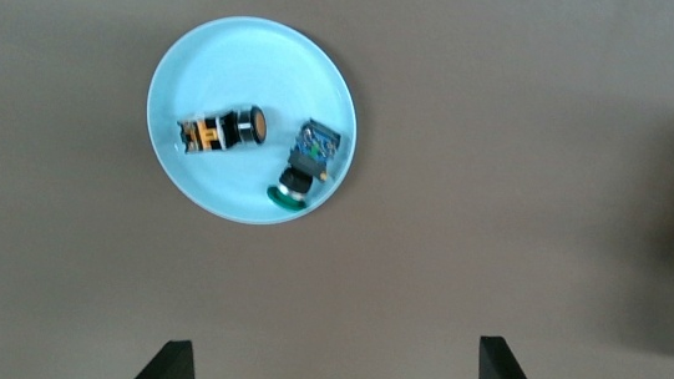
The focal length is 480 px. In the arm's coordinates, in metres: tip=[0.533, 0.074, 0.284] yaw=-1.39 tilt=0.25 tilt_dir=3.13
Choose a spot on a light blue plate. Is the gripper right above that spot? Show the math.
Light blue plate: at (237, 62)
Where the gripper would land: (374, 127)
Error right in the picture ~ -0.120 m
Error up in the picture ~ 0.060 m
Picture right, in the arm's axes = (cos(yaw), sin(yaw)) = (cos(-1.39), sin(-1.39)) = (0.180, -0.984)
Picture up, in the arm's axes = (-sin(yaw), cos(yaw)) = (0.984, 0.180)
Move = error right * picture right + error up * picture up = -0.120 * (0.180, -0.984) + 0.060 * (0.984, 0.180) = (0.037, 0.129) m
Goal = tip + move = (0.533, 0.074) + (0.037, 0.129) = (0.570, 0.203) m
Distance to move = sqrt(0.037**2 + 0.129**2) = 0.134 m
Lined up (within 0.02 m)? 0.134 >= 0.02, so no
